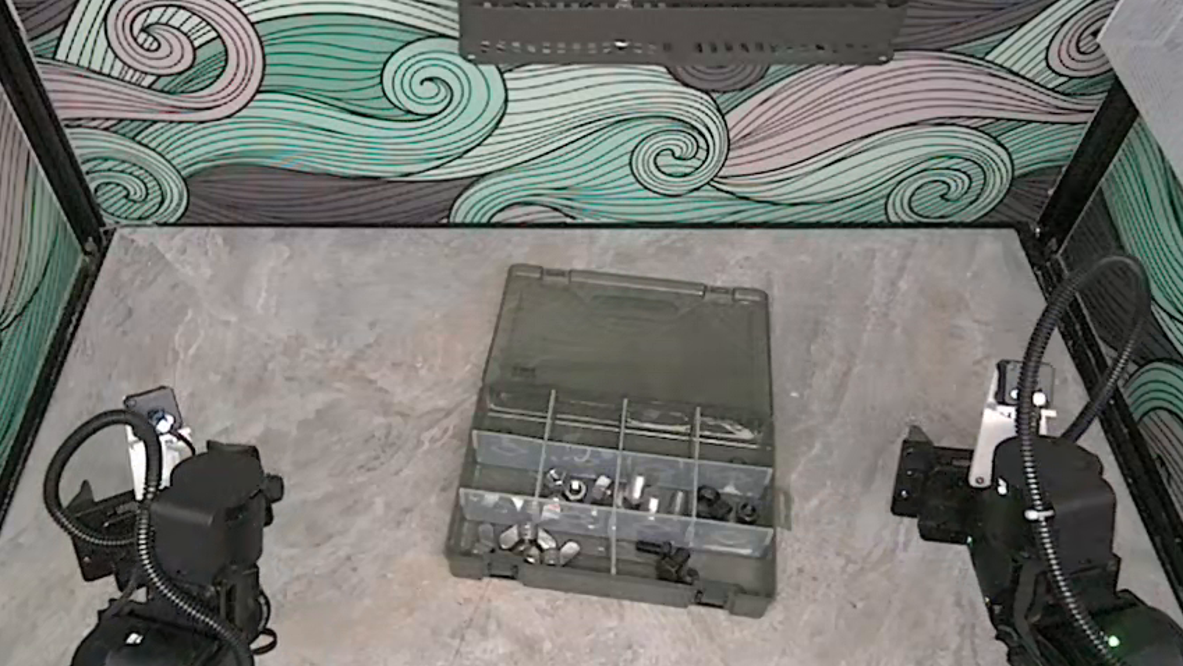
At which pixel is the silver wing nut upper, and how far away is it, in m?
(537, 545), 0.955 m
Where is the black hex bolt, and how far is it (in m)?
(672, 567), 0.934 m
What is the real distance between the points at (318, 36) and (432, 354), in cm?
36.2
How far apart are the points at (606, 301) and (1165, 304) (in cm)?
59.2
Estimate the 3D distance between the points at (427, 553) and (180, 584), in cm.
37.5
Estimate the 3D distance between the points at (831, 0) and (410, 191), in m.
0.53
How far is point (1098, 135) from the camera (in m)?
1.15
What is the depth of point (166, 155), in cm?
119.4
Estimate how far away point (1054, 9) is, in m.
1.05
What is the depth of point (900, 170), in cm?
122.5
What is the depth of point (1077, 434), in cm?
68.7
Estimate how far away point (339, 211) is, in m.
1.24
